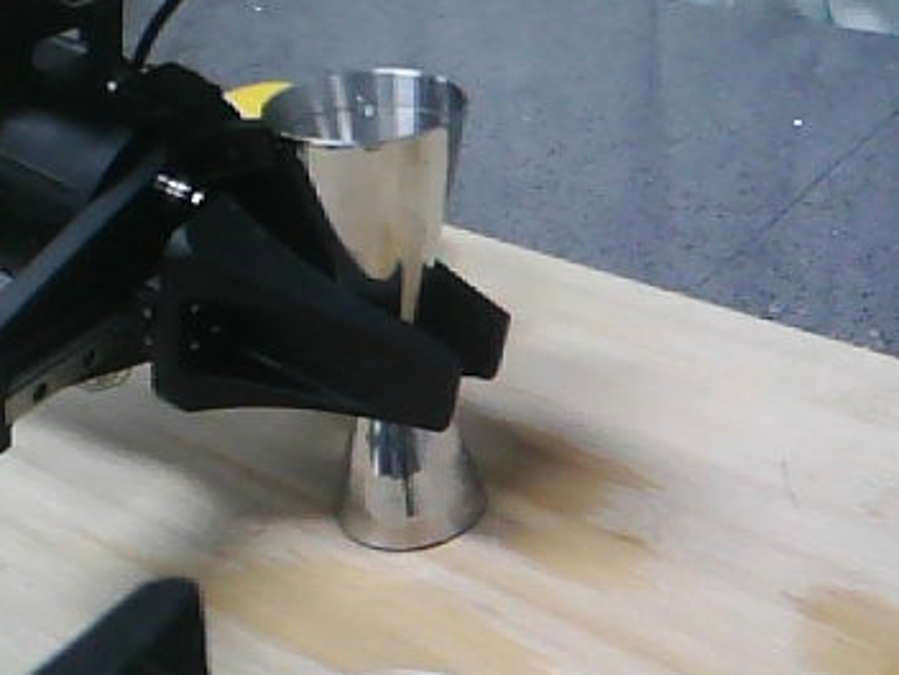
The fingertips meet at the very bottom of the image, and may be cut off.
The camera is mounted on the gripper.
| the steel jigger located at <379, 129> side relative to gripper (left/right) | left |
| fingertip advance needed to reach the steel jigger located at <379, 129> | 0.197 m |
